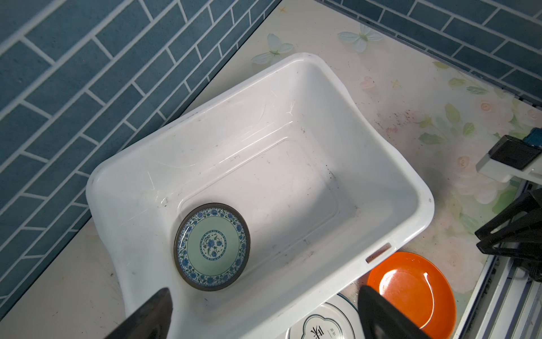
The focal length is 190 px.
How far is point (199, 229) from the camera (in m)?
0.387
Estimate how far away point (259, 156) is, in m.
0.435
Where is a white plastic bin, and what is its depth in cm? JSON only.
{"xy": [279, 176], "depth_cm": 42.2}
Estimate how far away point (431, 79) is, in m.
0.465
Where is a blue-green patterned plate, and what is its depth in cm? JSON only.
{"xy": [212, 246], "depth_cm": 37.9}
